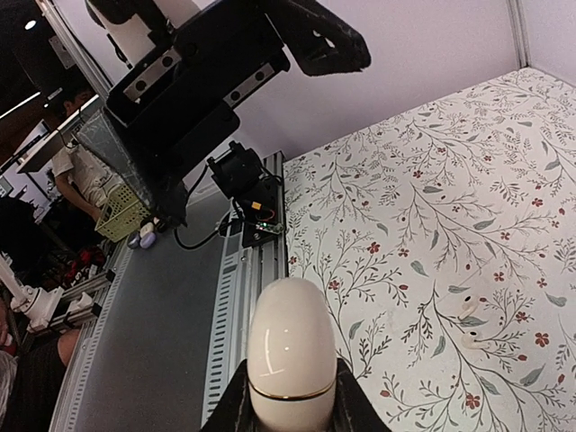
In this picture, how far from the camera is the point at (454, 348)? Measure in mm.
267mm
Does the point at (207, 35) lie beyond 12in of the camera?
no
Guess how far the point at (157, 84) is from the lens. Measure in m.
0.152m
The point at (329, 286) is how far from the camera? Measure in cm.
40.7cm
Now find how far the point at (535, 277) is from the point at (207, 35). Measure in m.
0.384m
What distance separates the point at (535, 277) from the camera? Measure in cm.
26.6cm
